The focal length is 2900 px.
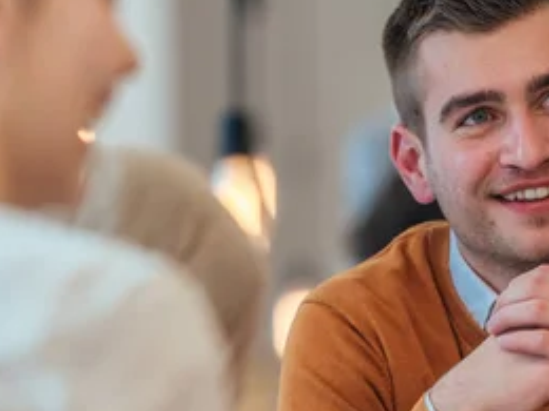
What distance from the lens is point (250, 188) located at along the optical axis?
731 cm

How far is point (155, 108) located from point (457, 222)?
868cm

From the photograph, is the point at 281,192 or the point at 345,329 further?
the point at 281,192

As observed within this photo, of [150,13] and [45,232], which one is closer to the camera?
[45,232]

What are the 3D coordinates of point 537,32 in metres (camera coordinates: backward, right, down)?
(-3.26, 0.30, -0.19)

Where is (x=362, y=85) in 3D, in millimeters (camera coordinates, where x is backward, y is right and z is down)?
(-12977, 392, -538)

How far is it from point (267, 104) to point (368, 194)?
15.1 ft

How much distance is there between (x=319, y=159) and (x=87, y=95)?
11.1 meters

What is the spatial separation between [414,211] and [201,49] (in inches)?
290

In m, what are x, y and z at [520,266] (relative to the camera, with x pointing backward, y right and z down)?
(-3.29, 0.28, 0.07)

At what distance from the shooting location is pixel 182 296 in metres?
1.66

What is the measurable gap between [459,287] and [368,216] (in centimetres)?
262

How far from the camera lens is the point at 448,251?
11.3 feet

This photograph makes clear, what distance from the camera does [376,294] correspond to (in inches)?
130

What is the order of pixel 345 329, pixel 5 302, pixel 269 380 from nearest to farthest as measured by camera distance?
1. pixel 5 302
2. pixel 345 329
3. pixel 269 380

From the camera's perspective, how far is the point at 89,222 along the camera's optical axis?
11.8 feet

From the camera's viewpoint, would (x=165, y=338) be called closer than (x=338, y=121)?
Yes

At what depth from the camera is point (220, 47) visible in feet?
42.5

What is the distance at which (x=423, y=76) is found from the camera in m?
3.36

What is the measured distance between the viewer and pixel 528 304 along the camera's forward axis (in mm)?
2905

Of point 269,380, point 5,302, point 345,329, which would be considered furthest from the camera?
point 269,380

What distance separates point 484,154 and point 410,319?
0.20 metres

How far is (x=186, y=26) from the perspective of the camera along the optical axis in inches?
509
